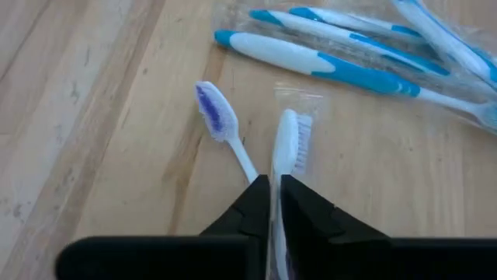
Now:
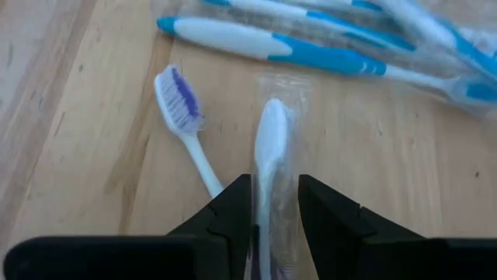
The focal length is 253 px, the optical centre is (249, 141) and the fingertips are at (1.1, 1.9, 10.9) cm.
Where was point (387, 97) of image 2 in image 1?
[419, 117]
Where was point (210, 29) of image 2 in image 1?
[261, 45]
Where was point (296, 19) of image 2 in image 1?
[340, 40]
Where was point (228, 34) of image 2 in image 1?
[277, 50]
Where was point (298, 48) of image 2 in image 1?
[340, 67]
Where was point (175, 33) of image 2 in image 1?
[229, 45]
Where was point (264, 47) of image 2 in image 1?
[309, 63]
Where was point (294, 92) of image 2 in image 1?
[331, 107]
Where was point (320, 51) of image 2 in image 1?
[360, 71]
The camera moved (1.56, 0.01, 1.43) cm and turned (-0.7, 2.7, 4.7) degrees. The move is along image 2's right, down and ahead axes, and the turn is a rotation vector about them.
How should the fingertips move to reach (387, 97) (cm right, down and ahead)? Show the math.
Match in image 1: (419, 117)
Lens distortion: small
With the camera's turn undone = (419, 117) rotated by (0.7, -2.7, -4.7) degrees = (400, 102)
Disparity in x = 400 − 387 = 13 px
Pixels from centre = 400 − 249 = 151 px
Depth = (focal length × move right − pixels from centre × move ahead) ÷ disparity = (253 × 1.56 − 151 × 1.43) ÷ 13 = (394.68 − 215.93) ÷ 13 = 178.75 ÷ 13 = 13.8 cm
Right of the camera = (x − centre x) × depth ÷ focal length = (387 − 249) × 13.8 ÷ 253 = 7.5 cm
Down from the camera = (y − centre y) × depth ÷ focal length = (97 − 141) × 13.8 ÷ 253 = -2.4 cm
Offset = (right, down, depth) − fingertips = (7.5, -2.4, 13.8) − (1.1, 1.9, 10.9) = (6.4, -4.3, 2.9) cm
Would closing now pinch that exact spot? no
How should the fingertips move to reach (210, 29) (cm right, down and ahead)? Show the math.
Match in image 1: (261, 45)
Lens distortion: small
With the camera's turn undone = (261, 45) rotated by (0.7, -2.7, -4.7) degrees = (241, 41)
Disparity in x = 241 − 210 = 31 px
Pixels from centre = 241 − 249 = -8 px
Depth = (focal length × move right − pixels from centre × move ahead) ÷ disparity = (253 × 1.56 − (-8) × 1.43) ÷ 31 = (394.68 − (-11.44)) ÷ 31 = 406.12 ÷ 31 = 13.1 cm
Right of the camera = (x − centre x) × depth ÷ focal length = (210 − 249) × 13.1 ÷ 253 = -2.0 cm
Down from the camera = (y − centre y) × depth ÷ focal length = (29 − 141) × 13.1 ÷ 253 = -5.8 cm
Offset = (right, down, depth) − fingertips = (-2.0, -5.8, 13.1) − (1.1, 1.9, 10.9) = (-3.1, -7.7, 2.2) cm
Would closing now pinch that exact spot? no
